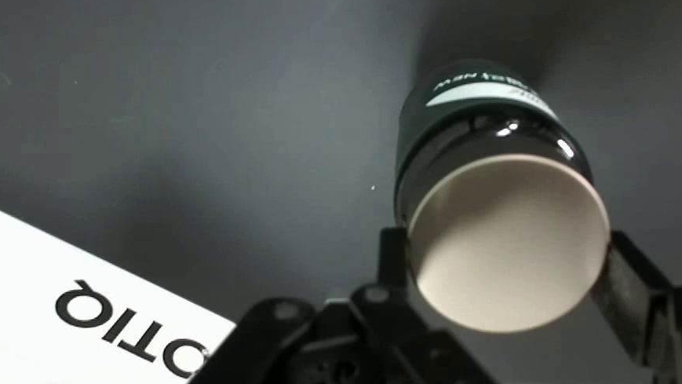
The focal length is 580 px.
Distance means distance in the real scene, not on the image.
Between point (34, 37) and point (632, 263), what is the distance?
304mm

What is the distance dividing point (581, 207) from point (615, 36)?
0.159 metres

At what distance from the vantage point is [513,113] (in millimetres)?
174

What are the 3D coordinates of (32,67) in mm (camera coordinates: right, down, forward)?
(-160, -65, 321)

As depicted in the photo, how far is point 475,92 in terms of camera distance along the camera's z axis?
0.196m

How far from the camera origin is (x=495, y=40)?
0.277m

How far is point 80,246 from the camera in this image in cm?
36.4

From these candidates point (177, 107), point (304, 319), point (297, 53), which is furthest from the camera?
point (177, 107)

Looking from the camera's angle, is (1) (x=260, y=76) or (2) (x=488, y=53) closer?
(2) (x=488, y=53)

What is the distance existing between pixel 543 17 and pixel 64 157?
0.877 feet

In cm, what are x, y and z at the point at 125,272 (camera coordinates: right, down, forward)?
(-13.0, 4.9, 36.5)

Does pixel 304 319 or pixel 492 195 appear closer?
pixel 304 319

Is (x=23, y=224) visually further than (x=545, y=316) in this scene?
Yes

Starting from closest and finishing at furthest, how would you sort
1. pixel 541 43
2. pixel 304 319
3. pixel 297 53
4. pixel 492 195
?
pixel 304 319 < pixel 492 195 < pixel 541 43 < pixel 297 53

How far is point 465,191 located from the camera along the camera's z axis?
0.151 meters

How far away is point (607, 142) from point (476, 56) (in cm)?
8.3

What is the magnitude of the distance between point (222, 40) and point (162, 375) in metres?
0.180

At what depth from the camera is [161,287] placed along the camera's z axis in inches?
14.50

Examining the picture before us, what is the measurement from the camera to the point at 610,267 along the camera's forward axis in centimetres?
14.9

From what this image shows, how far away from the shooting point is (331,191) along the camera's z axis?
0.324m

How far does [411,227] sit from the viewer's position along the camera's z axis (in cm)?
15.7

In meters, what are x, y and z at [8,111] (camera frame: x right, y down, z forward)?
(-0.179, -0.043, 0.334)

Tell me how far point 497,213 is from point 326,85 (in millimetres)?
166
